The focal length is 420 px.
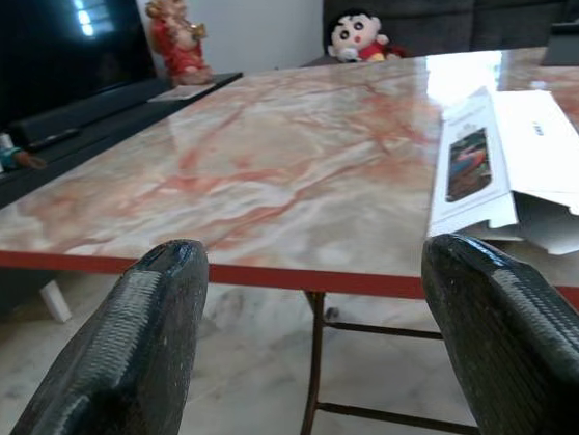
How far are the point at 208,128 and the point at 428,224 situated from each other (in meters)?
0.440

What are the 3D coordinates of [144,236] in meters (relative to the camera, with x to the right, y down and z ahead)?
(-0.122, 0.016, 0.356)

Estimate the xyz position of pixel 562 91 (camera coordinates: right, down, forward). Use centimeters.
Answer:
(37.3, -17.1, 57.9)

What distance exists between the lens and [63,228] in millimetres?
396

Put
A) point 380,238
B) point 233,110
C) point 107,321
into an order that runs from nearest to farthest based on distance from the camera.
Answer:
point 107,321
point 380,238
point 233,110

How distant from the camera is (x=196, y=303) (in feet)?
0.311

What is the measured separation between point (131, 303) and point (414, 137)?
47.0cm

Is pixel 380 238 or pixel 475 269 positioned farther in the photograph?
pixel 380 238

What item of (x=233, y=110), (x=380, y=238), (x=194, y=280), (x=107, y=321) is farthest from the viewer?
(x=233, y=110)

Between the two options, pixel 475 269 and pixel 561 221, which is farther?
pixel 561 221

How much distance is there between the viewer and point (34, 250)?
36.3 centimetres

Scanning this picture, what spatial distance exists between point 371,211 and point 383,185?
0.168 ft

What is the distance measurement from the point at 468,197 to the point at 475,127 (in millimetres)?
154

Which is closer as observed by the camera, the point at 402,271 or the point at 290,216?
the point at 402,271

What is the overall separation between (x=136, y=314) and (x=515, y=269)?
0.208 feet

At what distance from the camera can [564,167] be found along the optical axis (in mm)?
286

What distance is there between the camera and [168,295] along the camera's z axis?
0.071 m

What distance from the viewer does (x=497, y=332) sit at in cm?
6.9

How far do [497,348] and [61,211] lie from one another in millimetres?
459

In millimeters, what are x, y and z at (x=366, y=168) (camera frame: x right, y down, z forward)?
(77, -49, 427)

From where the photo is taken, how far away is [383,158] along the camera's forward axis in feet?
1.467

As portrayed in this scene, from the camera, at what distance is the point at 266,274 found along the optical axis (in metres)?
0.290

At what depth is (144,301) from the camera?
68 mm
